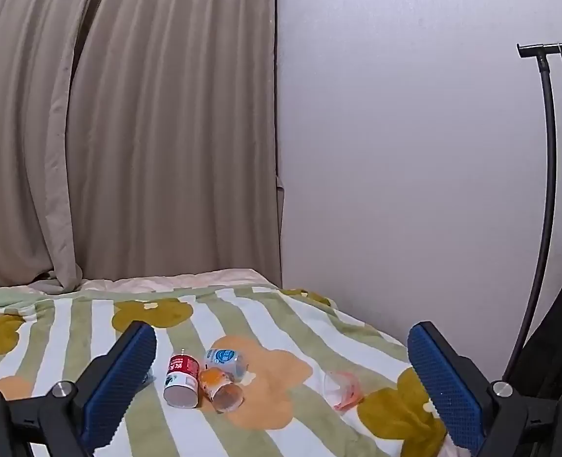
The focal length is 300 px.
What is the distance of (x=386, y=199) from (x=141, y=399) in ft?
2.568

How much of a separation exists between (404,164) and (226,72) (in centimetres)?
93.4

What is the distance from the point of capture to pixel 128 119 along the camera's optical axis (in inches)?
42.49

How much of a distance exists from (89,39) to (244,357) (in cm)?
134.7

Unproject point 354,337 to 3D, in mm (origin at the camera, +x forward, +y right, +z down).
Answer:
(666, 174, 258)

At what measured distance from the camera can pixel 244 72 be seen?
126.1cm

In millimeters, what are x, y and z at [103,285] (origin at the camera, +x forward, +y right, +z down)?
(993, -682, 215)

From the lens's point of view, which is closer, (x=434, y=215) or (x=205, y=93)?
(x=434, y=215)

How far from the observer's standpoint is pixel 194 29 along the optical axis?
3.708 ft

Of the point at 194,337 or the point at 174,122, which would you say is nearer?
the point at 194,337

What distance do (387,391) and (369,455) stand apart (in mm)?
139

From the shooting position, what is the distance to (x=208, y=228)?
4.240ft

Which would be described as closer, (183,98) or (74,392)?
(74,392)

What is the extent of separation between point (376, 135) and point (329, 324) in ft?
1.829

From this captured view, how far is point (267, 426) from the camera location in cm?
40.3

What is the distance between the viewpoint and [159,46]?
1.074 m

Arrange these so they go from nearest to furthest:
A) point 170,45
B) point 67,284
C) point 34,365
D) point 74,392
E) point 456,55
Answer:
1. point 74,392
2. point 34,365
3. point 456,55
4. point 67,284
5. point 170,45

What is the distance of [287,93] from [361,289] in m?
0.888

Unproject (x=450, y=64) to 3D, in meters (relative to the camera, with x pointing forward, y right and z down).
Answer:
(0.578, 0.421, -0.411)

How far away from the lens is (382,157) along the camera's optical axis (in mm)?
821

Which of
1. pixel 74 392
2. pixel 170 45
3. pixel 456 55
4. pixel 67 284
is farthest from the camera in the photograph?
pixel 170 45

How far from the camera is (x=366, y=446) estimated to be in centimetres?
34.9

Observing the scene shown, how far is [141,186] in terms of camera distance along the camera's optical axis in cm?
114.3
